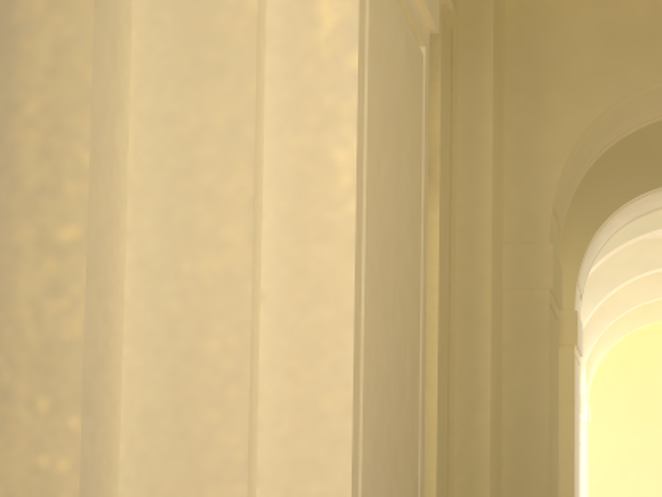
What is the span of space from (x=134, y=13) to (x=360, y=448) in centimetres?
154

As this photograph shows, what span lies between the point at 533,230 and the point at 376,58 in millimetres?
8280

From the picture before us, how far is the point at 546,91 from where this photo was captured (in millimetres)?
13063

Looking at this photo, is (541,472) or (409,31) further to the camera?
(541,472)

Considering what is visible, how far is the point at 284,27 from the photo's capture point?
179 inches

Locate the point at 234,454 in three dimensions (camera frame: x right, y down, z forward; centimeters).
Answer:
(-29, 62, 423)

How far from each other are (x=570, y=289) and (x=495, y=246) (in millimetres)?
5219

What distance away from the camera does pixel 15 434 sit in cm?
408

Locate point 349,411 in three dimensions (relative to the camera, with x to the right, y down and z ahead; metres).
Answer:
(0.06, 0.50, 4.28)

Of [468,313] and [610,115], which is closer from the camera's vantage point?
[468,313]

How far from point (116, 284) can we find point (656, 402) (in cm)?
3544

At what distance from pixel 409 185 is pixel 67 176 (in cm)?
159

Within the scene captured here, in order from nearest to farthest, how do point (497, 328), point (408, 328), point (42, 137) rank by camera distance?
point (42, 137)
point (408, 328)
point (497, 328)

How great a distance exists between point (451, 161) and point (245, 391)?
7.83m

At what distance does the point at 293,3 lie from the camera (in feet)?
14.9

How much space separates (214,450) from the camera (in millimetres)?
4251

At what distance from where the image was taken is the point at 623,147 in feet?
56.9

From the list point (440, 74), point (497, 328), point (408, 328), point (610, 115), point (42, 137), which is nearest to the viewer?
point (42, 137)

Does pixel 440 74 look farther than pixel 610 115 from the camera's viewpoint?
No

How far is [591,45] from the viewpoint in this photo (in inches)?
514

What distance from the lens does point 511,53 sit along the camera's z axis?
13.2 m

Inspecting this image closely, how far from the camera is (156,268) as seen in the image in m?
4.40

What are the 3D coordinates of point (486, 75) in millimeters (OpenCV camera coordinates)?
(1348, -1484, 12188)
